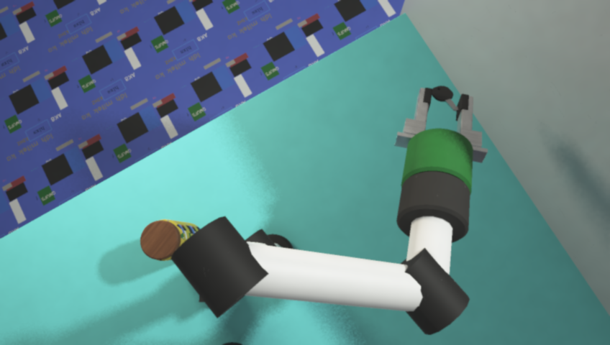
[request] How much further away from here is the surface at (30,177) than the surface at (166,258)? Roughly is fine.
[reply] About 966mm
[request] Next: the surface at (30,257) or the jar at (165,238), which is closer to the camera?
[reply] The jar at (165,238)
[request] So how far away from us is the key at (444,95) in this picture? Roughly is fine.
[reply] About 564mm
[request] Guess how far the surface at (336,79) is from the lens. Roughly is fine.
[reply] About 792mm
